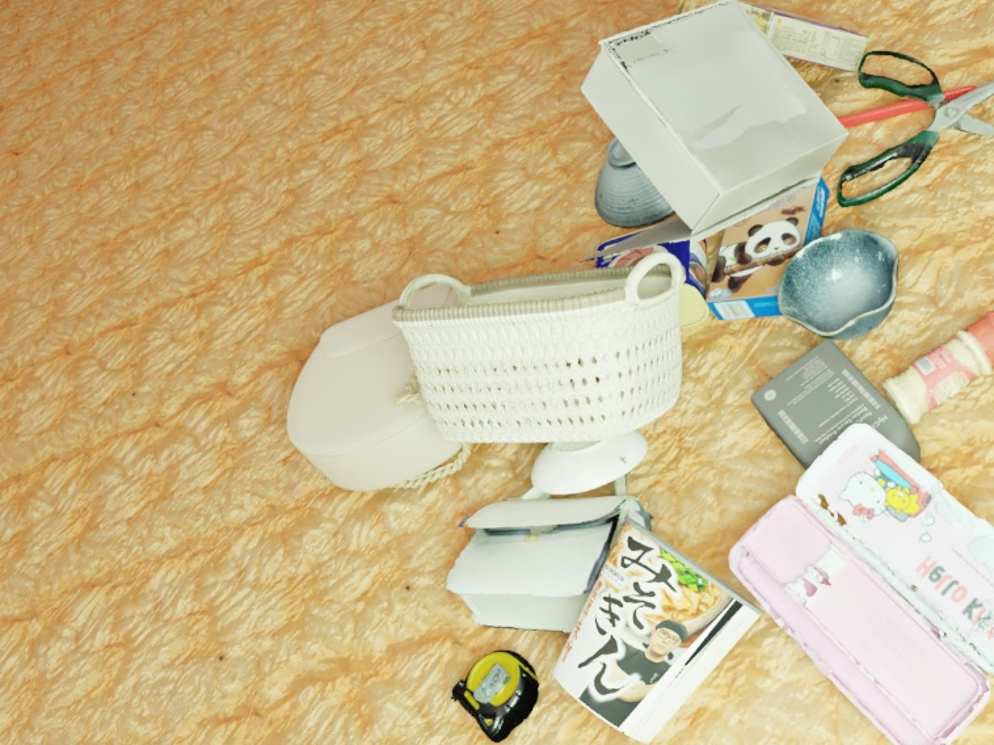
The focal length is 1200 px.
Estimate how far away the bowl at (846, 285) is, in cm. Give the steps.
Edge pixels: (779, 286), (896, 285)
Real span ≈ 10.0 cm
Span in pixels = √((896 - 779)² + (286 - 285)²) = 117 px
Depth = focal length × real span / span in pixels = 1200 × 10.0 / 117 = 102.6 cm
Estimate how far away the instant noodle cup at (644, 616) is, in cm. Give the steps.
Edge pixels: (696, 564), (591, 712)
Real span ≈ 13.2 cm
Span in pixels = √((696 - 591)² + (712 - 564)²) = 181 px
Depth = focal length × real span / span in pixels = 1200 × 13.2 / 181 = 87.5 cm
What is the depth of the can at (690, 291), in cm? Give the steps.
Edge pixels: (605, 241), (709, 315)
Real span ≈ 12.3 cm
Span in pixels = √((709 - 605)² + (315 - 241)²) = 128 px
Depth = focal length × real span / span in pixels = 1200 × 12.3 / 128 = 115.3 cm
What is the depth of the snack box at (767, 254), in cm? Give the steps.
Edge pixels: (822, 178), (718, 319)
Real span ≈ 16.4 cm
Span in pixels = √((822 - 718)² + (319 - 178)²) = 175 px
Depth = focal length × real span / span in pixels = 1200 × 16.4 / 175 = 112.5 cm
